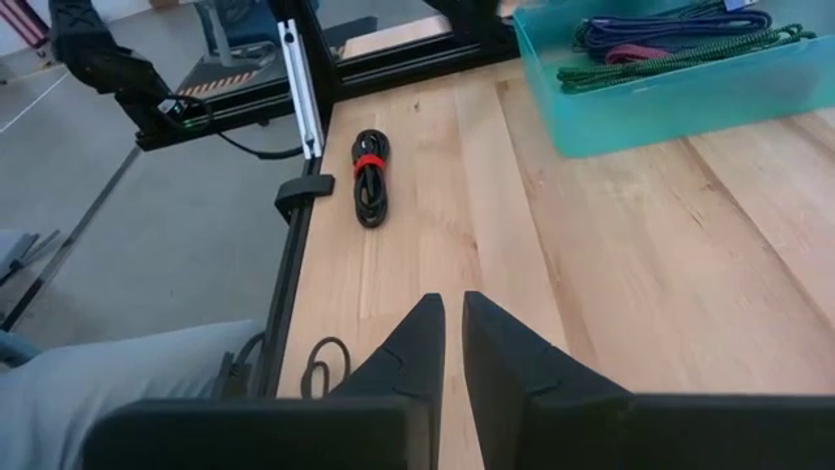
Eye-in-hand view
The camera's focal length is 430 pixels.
Question: How much farther forward along the gripper's axis is the teal bin at (763, 85) than the fingertips? Round it.
Answer: approx. 24 centimetres

Question: What vertical correction in the tool frame aligns the tool tip with the teal bin at (763, 85)? Round it.
Answer: 5 centimetres up

Question: What's the sideways correction so the jaws line up with the teal bin at (763, 85)? Round it.
Answer: 25 centimetres to the right

